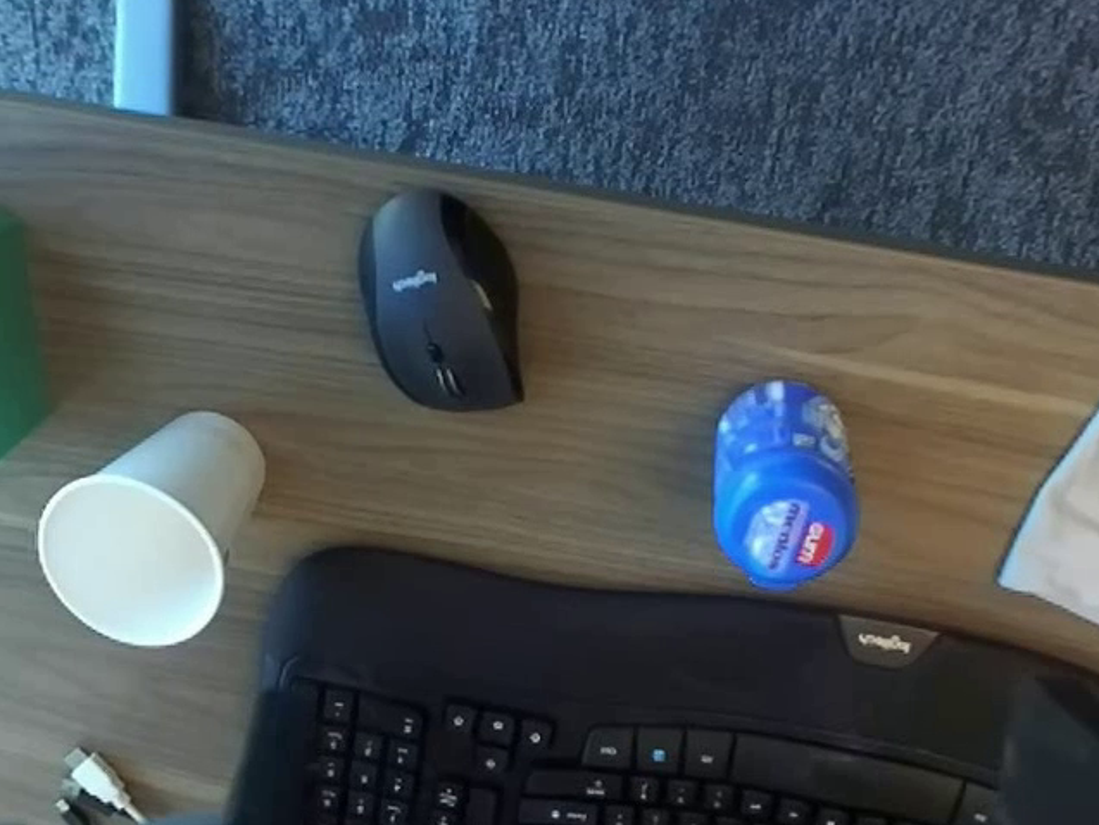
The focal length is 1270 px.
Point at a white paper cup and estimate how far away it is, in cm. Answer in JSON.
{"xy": [138, 525], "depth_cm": 61.5}
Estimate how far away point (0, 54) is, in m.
1.31
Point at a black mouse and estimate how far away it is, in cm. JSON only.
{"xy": [437, 280], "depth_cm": 54.5}
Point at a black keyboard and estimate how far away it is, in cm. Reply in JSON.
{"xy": [668, 780], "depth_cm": 63.2}
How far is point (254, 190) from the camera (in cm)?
58.0
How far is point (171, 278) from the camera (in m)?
0.61
